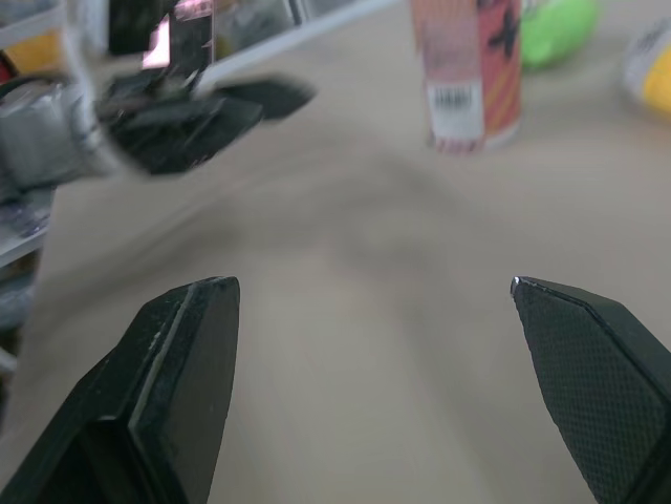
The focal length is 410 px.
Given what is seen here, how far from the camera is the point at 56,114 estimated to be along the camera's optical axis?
0.819 feet

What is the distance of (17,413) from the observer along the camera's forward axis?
24.3 centimetres

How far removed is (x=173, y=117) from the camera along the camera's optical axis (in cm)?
20.3

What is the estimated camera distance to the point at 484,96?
10.74 inches

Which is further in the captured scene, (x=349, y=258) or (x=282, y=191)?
(x=282, y=191)

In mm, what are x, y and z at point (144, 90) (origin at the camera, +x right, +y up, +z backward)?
(-107, 91, -229)

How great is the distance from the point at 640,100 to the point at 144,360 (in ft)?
1.057

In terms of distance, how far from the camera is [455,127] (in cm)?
29.3

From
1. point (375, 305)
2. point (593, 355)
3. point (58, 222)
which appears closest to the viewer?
point (593, 355)

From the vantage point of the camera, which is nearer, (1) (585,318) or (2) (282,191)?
(1) (585,318)

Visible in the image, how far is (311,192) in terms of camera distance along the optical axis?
1.040 ft

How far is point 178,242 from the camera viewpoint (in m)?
0.328

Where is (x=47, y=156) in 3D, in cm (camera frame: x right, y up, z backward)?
(-18.5, 6.2, -26.2)

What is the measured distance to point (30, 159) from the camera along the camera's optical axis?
262 mm

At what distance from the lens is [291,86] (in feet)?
0.848

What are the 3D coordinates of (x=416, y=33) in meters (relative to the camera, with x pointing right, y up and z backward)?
(0.053, 0.145, -0.270)

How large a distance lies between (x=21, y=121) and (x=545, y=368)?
0.304 m

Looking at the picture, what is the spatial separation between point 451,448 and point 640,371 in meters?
0.089

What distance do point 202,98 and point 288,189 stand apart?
0.133 metres

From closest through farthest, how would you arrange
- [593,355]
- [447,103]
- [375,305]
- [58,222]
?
[593,355] < [375,305] < [447,103] < [58,222]

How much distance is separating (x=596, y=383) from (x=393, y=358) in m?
0.120

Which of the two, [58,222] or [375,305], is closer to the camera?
[375,305]

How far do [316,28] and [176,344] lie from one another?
29.48 inches
